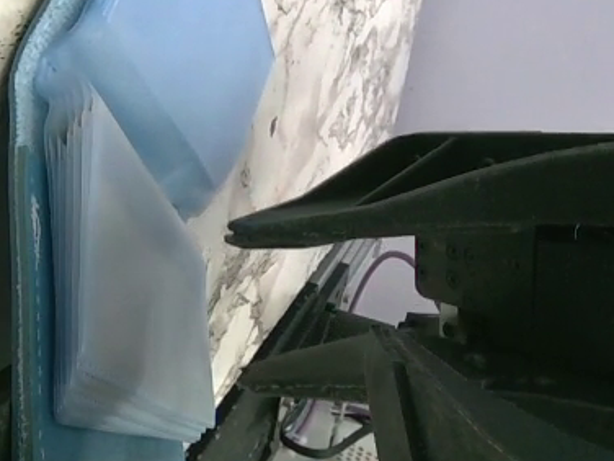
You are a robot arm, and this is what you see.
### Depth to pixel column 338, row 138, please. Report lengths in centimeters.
Pixel column 338, row 138 sits about 44.3 cm away.

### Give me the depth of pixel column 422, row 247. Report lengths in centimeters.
Depth: 23.7 cm.

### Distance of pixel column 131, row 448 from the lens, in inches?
The camera is 5.4 in from pixel column 131, row 448.

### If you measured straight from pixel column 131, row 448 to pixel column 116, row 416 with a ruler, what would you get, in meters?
approx 0.018 m

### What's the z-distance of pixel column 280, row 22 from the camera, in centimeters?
About 26.1 cm from the camera.

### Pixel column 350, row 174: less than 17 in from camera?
yes

